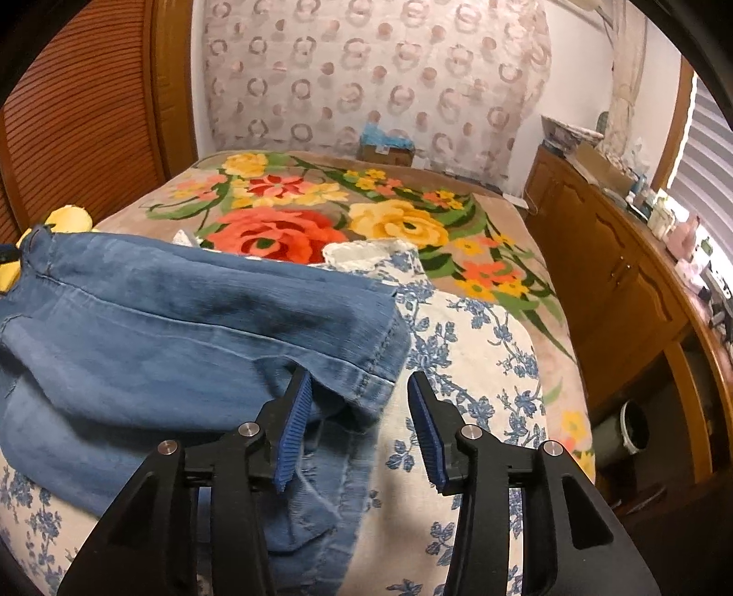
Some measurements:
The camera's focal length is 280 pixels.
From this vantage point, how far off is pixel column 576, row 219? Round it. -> 110 cm.
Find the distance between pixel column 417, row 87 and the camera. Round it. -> 134 cm.
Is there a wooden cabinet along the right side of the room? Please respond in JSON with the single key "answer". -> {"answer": "yes"}
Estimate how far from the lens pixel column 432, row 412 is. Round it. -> 9 cm.
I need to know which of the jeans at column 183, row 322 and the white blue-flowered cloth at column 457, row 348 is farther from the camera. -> The white blue-flowered cloth.
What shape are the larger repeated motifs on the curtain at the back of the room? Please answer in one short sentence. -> The larger motifs on the curtain are ring-shaped.
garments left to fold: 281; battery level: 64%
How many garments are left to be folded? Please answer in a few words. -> 281 garments
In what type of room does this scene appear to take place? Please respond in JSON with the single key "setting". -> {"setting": "bedroom"}
